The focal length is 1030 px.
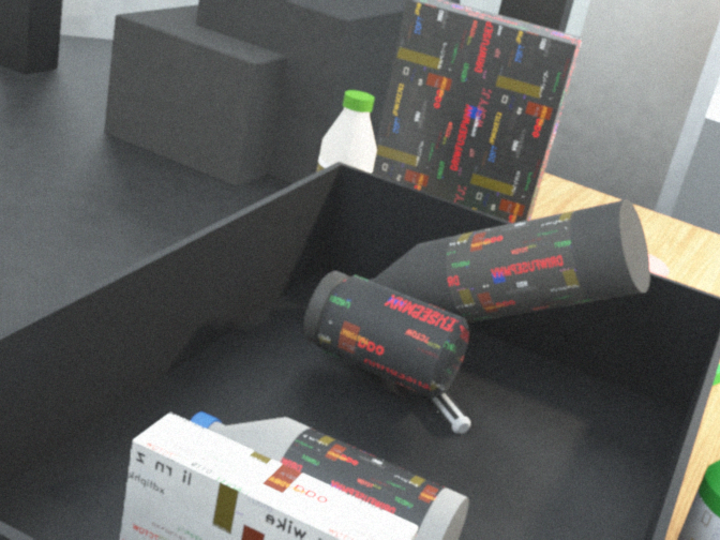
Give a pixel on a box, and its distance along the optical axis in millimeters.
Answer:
(474, 106), 1134 millimeters

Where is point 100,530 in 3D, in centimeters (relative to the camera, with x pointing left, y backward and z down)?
(16.5, -66.0, 16.6)

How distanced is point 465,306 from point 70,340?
33.0 cm

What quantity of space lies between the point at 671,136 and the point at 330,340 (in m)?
1.565

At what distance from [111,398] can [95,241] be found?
1.779 m

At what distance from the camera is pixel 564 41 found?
3.543ft

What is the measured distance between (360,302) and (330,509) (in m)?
0.277

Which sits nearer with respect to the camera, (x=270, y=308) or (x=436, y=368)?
(x=436, y=368)

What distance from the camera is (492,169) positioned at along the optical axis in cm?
115.2

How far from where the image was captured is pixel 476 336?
3.287 feet

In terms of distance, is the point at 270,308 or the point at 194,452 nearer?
the point at 194,452

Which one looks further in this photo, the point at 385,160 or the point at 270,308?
the point at 385,160

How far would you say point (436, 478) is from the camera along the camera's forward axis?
78.1cm

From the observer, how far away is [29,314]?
2.126 m

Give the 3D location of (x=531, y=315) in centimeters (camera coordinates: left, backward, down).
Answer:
(-16.4, -98.3, 4.4)

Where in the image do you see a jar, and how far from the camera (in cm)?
[387, 333], 82.6 cm

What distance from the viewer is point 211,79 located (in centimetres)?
289.6

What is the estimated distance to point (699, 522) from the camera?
68.4cm

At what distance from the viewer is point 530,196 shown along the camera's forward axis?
1148mm
